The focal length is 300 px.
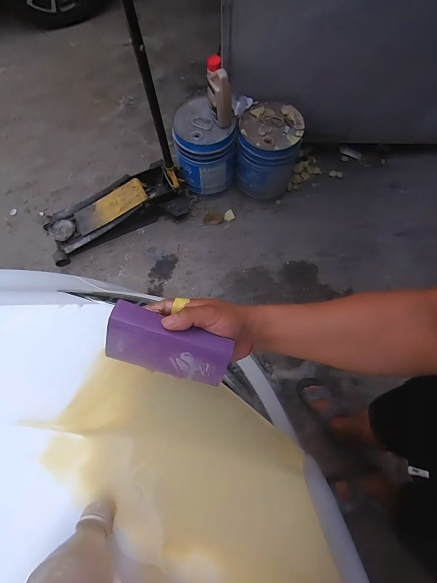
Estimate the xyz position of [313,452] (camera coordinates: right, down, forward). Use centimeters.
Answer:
(34.1, 57.8, 107.7)

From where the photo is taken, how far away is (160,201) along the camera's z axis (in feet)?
4.351

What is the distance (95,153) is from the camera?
60.33 inches

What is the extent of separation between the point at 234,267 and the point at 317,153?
76.3cm

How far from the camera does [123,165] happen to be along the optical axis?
62.55 inches

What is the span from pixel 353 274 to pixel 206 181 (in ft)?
2.667

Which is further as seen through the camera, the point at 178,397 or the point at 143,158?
the point at 143,158

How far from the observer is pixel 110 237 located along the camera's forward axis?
1392mm

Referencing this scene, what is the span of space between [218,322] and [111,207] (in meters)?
1.177

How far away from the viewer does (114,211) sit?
1318 millimetres

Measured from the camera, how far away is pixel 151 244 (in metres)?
1.399

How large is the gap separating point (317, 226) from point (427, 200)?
560mm

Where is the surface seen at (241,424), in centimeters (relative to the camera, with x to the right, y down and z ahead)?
(3.1, 18.5, 41.5)

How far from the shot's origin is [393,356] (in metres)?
0.323

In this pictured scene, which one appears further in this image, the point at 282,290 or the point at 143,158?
the point at 143,158

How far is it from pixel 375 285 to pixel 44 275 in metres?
1.325

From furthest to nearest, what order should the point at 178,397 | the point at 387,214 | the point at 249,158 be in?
the point at 387,214 > the point at 249,158 > the point at 178,397

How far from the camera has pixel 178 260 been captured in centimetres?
135.6

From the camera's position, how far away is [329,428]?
1.062 m

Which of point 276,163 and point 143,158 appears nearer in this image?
point 276,163

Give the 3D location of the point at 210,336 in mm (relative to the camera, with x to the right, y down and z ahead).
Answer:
(-8, 50, 330)

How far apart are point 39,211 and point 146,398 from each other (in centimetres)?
141.2

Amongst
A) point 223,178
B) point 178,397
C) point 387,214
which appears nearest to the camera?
point 178,397
